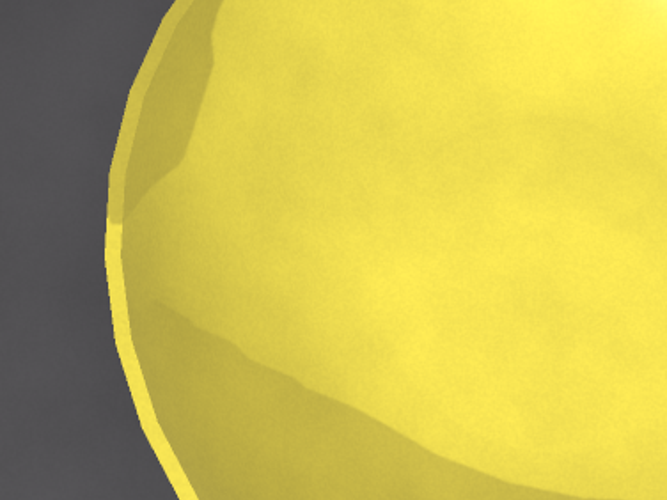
Query: Distance of the bowl at [588, 291] from the lens?
Result: 25.6 cm
Query: How do the spot at pixel [149, 300] and the spot at pixel [321, 112] compare, which is closer to the camera?
Result: the spot at pixel [149, 300]
Query: Seen from the camera, which is farther off, the spot at pixel [112, 252] or the spot at pixel [456, 18]?
Result: the spot at pixel [456, 18]
